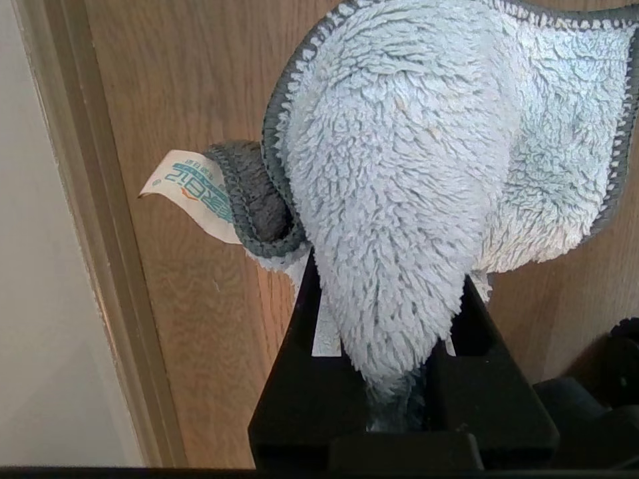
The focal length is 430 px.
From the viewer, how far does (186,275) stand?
1.716 feet

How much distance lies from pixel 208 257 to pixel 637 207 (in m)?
0.484

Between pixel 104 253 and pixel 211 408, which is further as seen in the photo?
pixel 211 408

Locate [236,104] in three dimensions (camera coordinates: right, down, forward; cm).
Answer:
(-8.3, -13.5, 44.3)

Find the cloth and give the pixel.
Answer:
(421, 166)

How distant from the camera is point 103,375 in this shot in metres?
0.478

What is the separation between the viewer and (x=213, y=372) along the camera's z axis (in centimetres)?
58.1

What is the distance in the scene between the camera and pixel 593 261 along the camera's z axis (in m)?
0.483

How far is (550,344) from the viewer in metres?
0.532

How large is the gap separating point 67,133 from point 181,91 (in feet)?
0.361

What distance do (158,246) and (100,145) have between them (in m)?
0.127

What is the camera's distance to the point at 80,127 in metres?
0.411

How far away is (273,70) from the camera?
1.405 ft

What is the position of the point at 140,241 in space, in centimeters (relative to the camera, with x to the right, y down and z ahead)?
(-20.5, 0.3, 50.8)

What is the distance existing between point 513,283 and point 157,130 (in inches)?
16.94

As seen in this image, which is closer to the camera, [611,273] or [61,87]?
[61,87]

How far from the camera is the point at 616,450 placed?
33.0 cm
